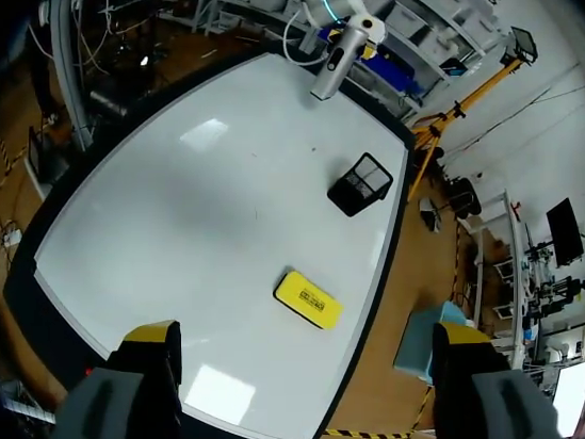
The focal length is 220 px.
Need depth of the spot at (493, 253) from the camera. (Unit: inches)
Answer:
93.9 in
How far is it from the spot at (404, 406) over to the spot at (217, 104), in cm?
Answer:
199.1 cm
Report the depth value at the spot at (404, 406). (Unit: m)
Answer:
1.056 m
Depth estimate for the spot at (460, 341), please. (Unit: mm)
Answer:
57 mm
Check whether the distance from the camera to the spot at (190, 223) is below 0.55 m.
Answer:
Yep
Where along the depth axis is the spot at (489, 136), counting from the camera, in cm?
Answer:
165.1 cm
